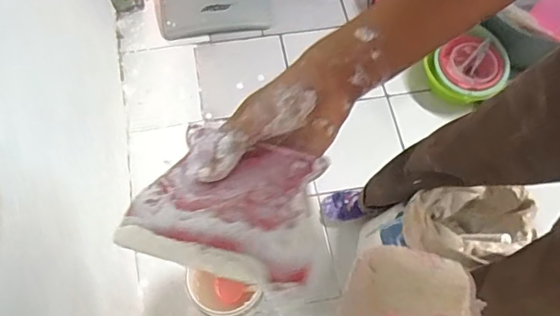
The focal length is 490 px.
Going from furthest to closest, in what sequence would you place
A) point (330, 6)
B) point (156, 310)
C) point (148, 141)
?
point (330, 6) > point (148, 141) > point (156, 310)

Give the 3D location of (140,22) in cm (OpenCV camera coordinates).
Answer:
(-47.1, -45.5, 164.1)

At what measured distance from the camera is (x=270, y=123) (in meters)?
0.333

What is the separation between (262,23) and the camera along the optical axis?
5.453 feet

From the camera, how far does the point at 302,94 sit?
33.9 centimetres

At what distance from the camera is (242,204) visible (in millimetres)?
325

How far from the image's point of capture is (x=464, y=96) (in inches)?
59.57

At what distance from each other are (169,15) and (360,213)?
34.93 inches

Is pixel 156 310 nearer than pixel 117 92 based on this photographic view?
Yes

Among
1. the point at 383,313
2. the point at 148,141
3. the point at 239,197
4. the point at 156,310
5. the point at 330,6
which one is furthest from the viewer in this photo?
the point at 330,6

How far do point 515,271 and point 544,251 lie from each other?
2.15 inches

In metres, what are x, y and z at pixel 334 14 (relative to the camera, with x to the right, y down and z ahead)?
(0.197, -0.518, 1.757)

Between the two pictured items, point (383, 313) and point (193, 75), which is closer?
point (383, 313)

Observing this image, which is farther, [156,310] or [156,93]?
[156,93]

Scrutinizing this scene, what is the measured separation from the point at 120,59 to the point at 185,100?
0.248 meters

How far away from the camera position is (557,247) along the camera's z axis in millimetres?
773

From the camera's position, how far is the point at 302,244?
1.006ft

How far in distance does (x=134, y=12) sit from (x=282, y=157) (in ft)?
4.841

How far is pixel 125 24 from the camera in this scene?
5.319 ft

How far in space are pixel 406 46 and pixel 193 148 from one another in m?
0.183

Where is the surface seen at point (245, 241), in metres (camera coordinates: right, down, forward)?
(-0.022, 0.053, 0.309)

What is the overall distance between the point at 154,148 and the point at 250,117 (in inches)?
47.23

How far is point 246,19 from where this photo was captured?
1.653 metres
